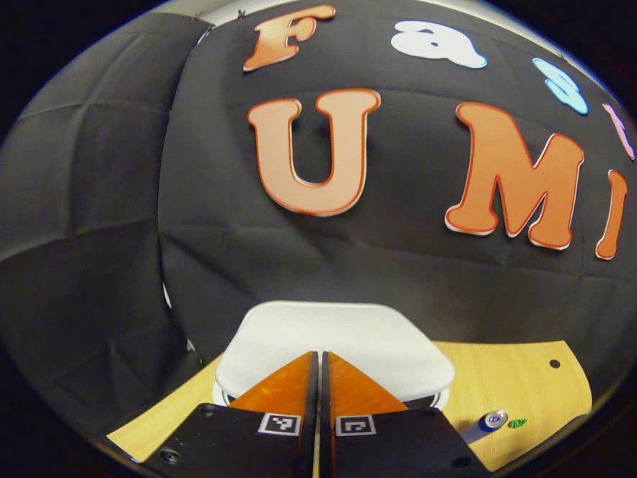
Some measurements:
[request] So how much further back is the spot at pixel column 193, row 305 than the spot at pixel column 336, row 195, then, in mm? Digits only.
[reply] 220
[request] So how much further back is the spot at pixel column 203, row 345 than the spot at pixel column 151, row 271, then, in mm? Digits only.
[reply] 186
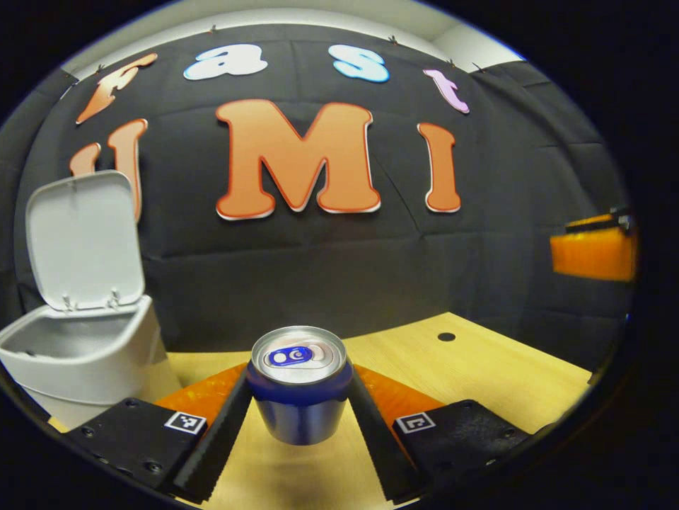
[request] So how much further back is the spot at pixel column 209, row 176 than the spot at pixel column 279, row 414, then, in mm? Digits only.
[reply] 314
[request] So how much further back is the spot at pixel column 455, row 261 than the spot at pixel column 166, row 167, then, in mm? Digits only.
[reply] 334
